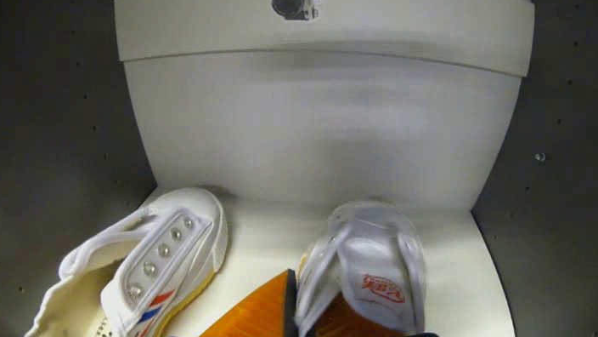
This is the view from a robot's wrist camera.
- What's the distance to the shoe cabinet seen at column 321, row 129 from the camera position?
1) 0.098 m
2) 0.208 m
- 2)
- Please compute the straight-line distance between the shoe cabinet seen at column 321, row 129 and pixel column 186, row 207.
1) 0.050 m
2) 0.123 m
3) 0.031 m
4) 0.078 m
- 2)
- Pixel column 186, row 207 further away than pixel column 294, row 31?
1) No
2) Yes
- 2)
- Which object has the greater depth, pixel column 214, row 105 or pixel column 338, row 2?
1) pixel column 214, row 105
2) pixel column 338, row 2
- 1)
